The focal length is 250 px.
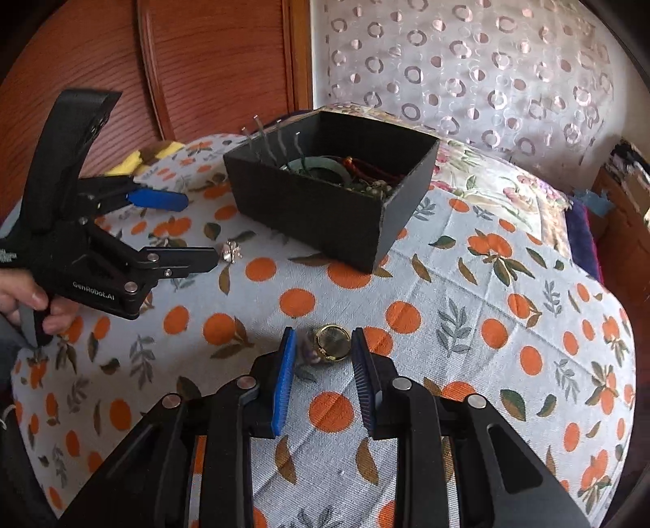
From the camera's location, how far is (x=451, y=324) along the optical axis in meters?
0.134

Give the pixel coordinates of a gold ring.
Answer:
[333, 341]

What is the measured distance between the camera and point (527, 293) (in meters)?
0.143

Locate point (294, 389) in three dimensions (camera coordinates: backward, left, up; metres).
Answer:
(-0.115, 0.015, -0.057)

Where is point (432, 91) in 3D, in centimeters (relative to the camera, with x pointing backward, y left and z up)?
(-134.9, -80.7, 135.1)

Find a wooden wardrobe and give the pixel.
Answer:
[203,60]

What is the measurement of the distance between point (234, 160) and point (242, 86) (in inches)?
39.56

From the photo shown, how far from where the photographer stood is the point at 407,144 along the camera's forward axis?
19.3cm

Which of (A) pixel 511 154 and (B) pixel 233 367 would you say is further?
(A) pixel 511 154

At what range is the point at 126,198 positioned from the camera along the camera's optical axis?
151mm

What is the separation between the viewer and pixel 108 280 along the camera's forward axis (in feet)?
0.297

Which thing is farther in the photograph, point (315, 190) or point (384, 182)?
point (384, 182)

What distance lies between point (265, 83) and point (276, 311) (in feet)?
3.924

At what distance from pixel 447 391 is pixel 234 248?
0.163m

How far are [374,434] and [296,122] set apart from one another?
9.36 inches

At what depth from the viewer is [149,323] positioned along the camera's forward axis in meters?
0.137

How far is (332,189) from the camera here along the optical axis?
4.90 inches

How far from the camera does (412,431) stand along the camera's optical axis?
0.056m

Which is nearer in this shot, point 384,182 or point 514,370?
point 514,370
